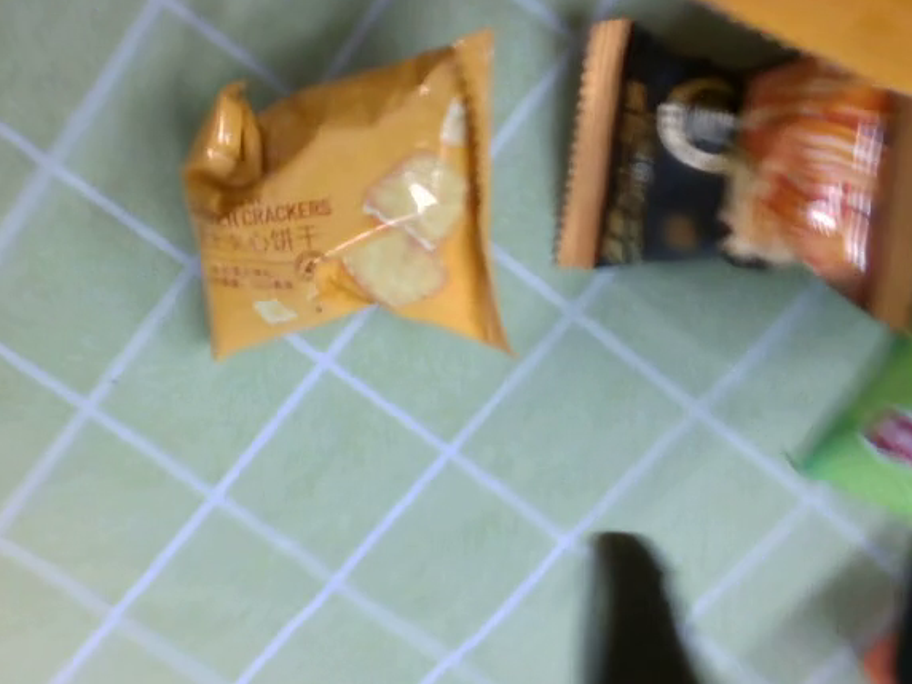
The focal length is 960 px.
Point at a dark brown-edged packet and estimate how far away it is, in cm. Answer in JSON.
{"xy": [660, 161], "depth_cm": 21.7}
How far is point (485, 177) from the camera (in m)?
0.22
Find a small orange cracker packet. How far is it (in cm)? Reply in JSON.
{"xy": [343, 209], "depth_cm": 21.4}
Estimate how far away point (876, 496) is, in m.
0.19
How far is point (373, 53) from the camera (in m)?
0.22
